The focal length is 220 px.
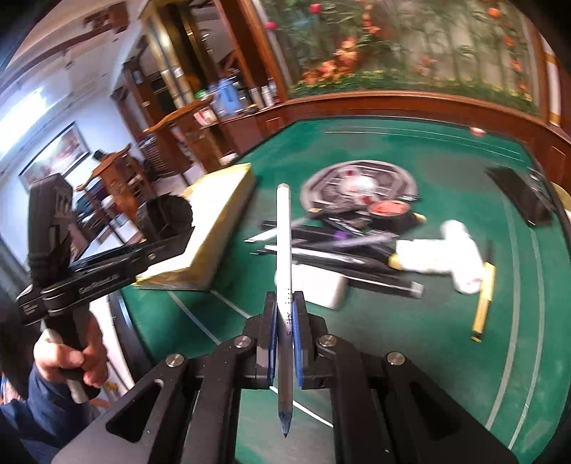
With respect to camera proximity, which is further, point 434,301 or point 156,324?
point 156,324

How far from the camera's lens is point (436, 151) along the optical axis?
355 mm

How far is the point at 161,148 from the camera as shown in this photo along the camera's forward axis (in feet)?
10.48

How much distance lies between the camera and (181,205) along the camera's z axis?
8.01 inches

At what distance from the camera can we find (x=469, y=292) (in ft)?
0.50

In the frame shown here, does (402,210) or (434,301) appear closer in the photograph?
(434,301)

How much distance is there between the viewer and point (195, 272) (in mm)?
260

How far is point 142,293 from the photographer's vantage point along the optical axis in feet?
1.03

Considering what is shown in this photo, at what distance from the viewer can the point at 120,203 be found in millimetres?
1109

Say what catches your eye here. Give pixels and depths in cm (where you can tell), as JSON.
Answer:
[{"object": "white pen", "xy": [284, 257], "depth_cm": 11.8}, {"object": "red tape roll", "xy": [389, 207], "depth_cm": 25.4}, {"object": "dark phone", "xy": [518, 193]}, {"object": "yellow pen", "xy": [484, 296]}]

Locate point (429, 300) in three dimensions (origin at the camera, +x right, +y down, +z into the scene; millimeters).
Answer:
(142, 59, 176)

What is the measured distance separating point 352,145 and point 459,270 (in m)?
0.40

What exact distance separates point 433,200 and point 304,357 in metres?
0.30

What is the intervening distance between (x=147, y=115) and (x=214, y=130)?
2.08 m

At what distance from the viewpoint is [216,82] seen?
1.60m

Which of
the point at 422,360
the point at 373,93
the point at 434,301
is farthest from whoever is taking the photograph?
the point at 373,93

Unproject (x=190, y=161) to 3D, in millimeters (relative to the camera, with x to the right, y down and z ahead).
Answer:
(-1806, -1520, 3762)

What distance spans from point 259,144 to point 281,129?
12.1 centimetres
